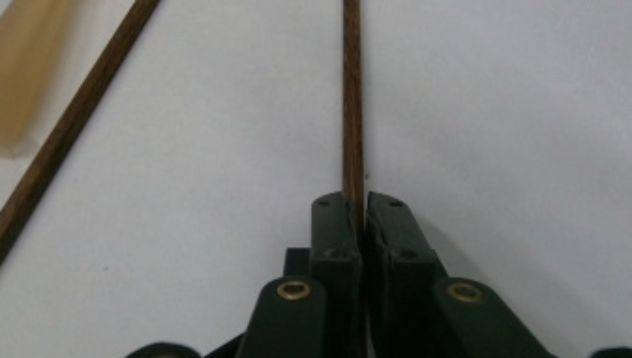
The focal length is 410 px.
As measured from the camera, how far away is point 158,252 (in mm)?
112

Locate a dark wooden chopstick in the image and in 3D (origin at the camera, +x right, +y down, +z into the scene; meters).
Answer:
[349, 83], at (0.010, -0.029, 0.127)

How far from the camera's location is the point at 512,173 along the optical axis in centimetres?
11.3

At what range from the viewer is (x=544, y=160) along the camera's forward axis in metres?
0.11

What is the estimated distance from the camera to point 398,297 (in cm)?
7.3

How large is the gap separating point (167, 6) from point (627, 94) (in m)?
0.15

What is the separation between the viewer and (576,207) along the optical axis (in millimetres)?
109

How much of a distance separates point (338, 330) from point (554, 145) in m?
0.08

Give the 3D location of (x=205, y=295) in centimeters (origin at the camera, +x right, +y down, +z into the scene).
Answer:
(-3.0, 3.1, 10.8)

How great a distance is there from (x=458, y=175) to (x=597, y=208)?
3.7cm

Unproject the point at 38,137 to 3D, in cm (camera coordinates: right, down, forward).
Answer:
(-8.7, -1.3, 12.8)

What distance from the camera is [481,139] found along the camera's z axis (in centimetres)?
11.8

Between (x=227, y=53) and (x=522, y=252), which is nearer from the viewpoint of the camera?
(x=522, y=252)

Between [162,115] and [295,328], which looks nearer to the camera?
[295,328]

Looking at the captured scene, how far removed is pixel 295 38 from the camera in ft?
0.44

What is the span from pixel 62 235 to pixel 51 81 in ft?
0.18

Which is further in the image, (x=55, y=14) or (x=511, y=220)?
(x=55, y=14)

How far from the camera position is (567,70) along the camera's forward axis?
123 mm
